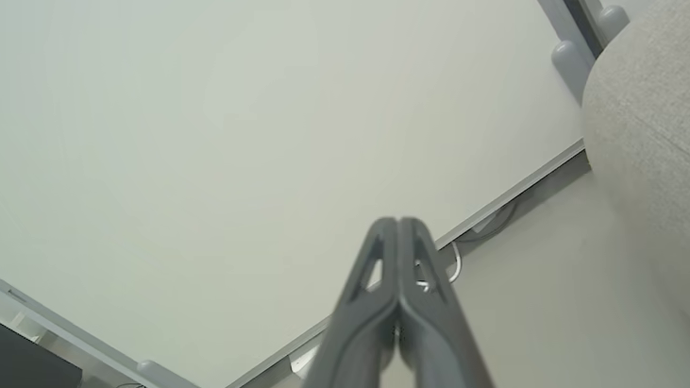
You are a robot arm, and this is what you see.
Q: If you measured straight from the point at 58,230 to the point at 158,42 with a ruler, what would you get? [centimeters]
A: Roughly 36.7 cm in a straight line.
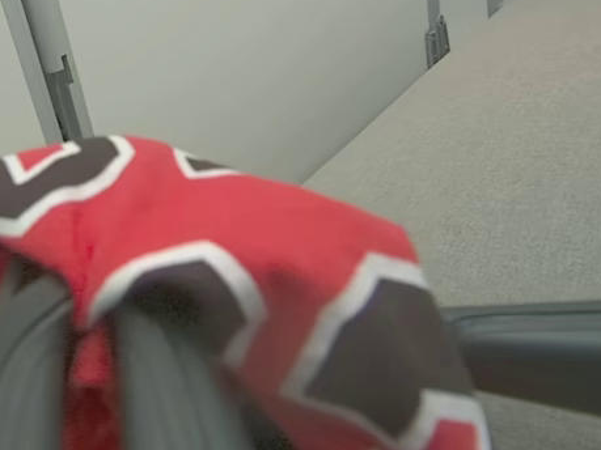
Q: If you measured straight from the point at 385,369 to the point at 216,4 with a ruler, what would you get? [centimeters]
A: Roughly 88.4 cm in a straight line.
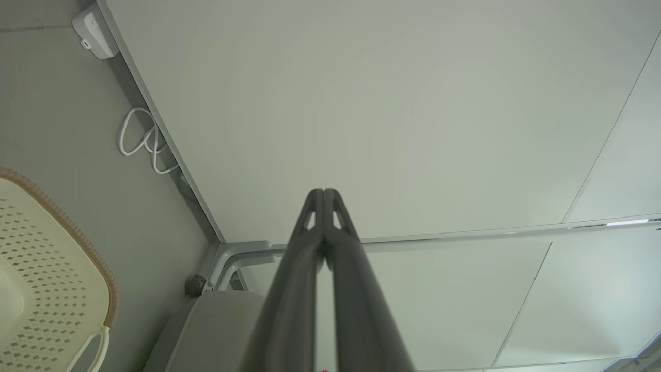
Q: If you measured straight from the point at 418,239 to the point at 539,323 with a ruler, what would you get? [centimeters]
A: Roughly 84.3 cm in a straight line.
